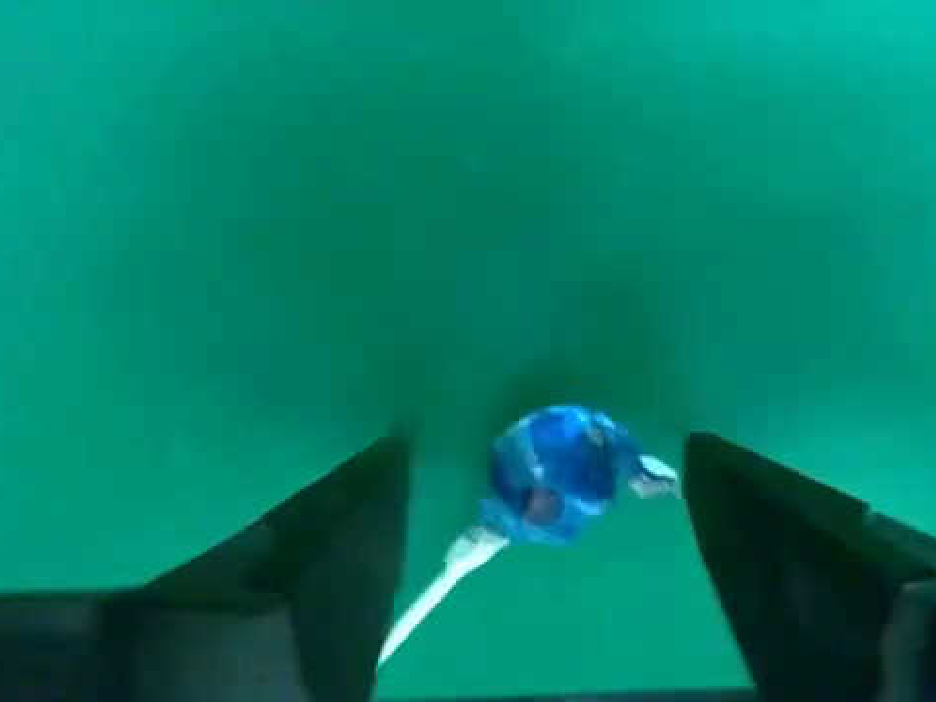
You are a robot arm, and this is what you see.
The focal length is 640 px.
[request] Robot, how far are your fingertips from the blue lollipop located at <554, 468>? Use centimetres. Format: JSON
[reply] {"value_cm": 0.8}
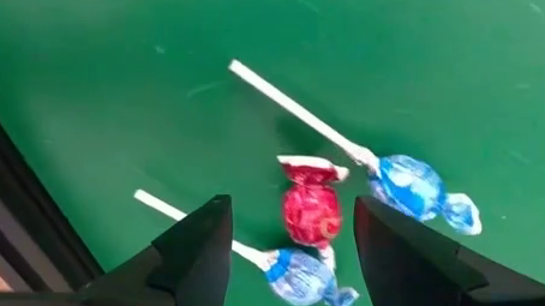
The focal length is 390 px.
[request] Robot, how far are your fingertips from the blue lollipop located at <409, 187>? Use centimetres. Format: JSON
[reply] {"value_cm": 3.6}
